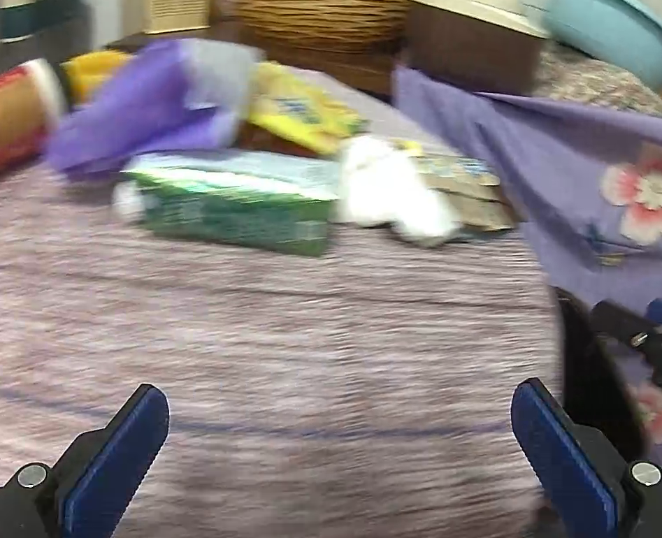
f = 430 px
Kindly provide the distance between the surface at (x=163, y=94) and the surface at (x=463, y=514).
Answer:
They're about 24.9 cm apart.
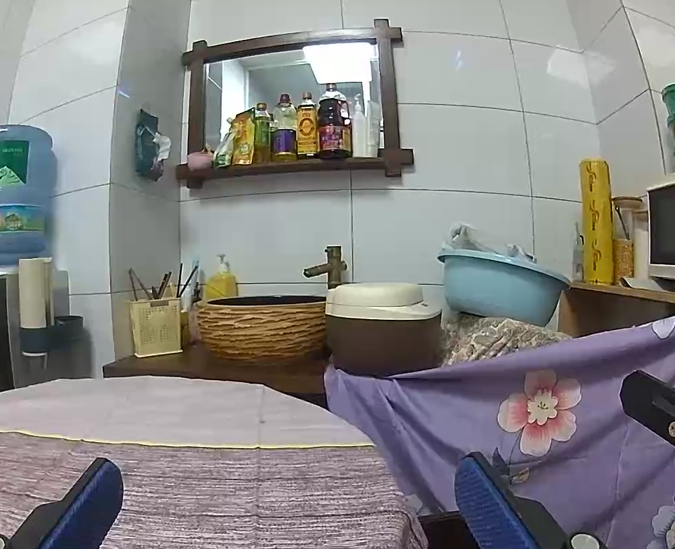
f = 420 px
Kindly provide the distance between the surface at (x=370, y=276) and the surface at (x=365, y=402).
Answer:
They're about 56.7 cm apart.
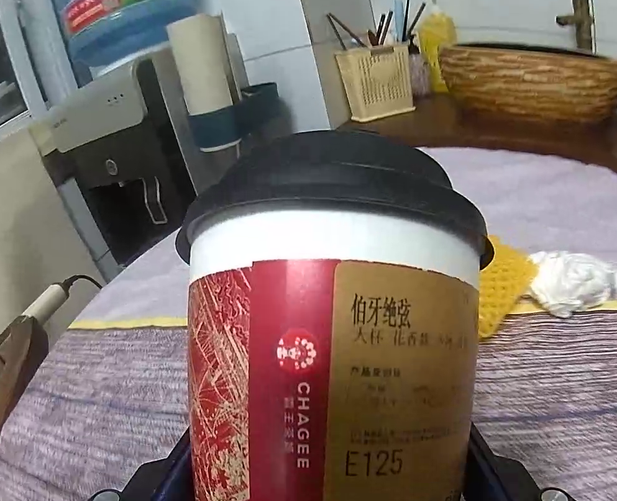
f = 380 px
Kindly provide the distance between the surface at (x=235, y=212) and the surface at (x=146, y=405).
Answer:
They're about 22.1 cm apart.
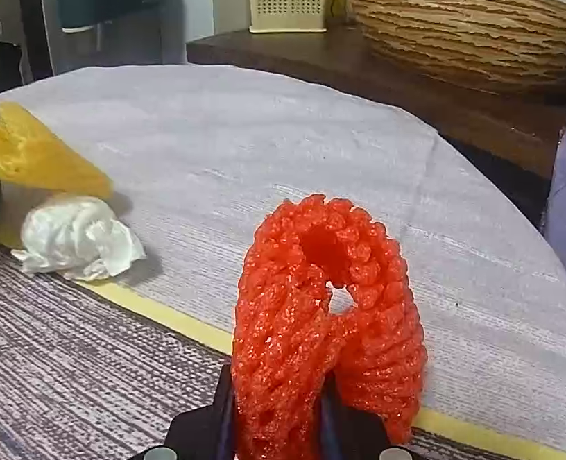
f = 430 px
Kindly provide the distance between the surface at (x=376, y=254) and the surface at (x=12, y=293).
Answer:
They're about 19.1 cm apart.
